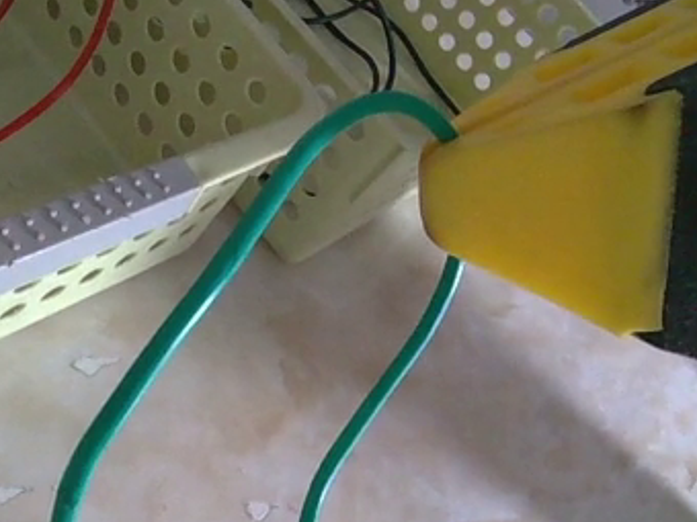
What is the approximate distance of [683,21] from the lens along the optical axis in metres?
0.133

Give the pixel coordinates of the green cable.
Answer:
(191, 320)

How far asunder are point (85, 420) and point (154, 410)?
0.080 feet

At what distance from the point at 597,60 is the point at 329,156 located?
0.521ft

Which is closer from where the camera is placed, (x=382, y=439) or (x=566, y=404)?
(x=382, y=439)

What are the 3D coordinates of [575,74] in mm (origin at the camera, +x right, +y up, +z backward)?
(35, 29, -134)

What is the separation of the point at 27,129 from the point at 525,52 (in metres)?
0.267

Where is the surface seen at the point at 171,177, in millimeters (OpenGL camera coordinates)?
(-44, 21, -198)

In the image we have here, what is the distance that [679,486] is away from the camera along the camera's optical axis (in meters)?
0.390

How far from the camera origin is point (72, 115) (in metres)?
0.302

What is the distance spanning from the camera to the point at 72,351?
25.0 centimetres

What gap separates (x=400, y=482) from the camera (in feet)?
0.972

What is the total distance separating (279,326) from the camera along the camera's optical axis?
12.08 inches

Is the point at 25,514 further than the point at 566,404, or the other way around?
the point at 566,404

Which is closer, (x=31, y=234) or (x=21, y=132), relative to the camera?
(x=31, y=234)

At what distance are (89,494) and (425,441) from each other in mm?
138

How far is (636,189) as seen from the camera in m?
0.110

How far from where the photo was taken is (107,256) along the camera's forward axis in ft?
0.776
